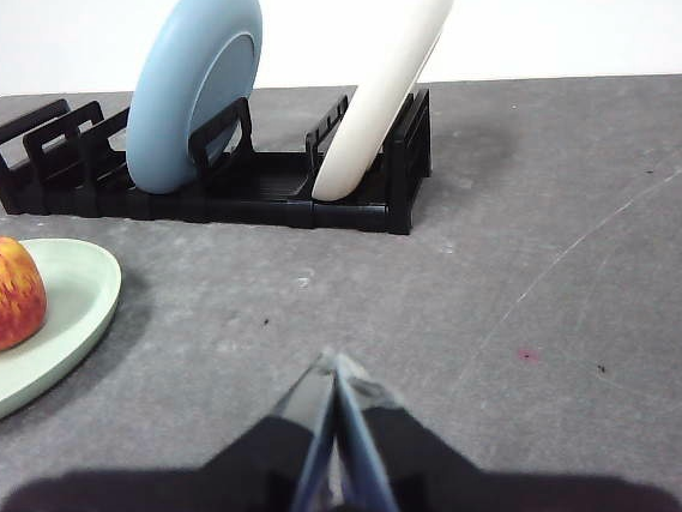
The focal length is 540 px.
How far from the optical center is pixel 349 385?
0.359ft

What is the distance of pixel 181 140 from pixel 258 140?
0.216 metres

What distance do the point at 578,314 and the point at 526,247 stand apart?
0.077 metres

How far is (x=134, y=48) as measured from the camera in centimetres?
85.0

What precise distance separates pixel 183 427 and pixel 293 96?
58.0 cm

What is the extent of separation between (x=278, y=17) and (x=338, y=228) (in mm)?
459

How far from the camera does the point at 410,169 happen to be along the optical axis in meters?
0.421

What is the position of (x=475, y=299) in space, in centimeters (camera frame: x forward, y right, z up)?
(34.4, 8.5, -2.8)

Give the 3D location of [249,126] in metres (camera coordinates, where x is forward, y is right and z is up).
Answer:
(0.539, -0.091, 0.129)

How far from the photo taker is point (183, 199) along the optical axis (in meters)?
0.470

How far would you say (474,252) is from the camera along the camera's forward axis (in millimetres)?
388

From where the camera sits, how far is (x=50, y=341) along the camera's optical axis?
1.143 ft

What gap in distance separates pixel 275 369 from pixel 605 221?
26.8 cm

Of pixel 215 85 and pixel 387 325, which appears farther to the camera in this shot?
pixel 215 85

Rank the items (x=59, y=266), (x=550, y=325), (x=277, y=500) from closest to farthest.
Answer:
(x=277, y=500), (x=550, y=325), (x=59, y=266)

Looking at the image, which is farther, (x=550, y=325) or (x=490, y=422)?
(x=550, y=325)

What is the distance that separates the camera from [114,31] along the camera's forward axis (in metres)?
0.845

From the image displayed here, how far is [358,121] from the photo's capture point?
354 mm

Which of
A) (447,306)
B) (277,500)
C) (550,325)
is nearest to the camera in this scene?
(277,500)

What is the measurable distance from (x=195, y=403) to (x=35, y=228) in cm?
30.7

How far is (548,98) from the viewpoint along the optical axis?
63.7 centimetres

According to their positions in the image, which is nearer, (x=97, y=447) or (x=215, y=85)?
(x=97, y=447)

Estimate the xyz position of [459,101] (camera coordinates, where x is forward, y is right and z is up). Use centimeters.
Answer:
(66.5, 14.5, 18.9)
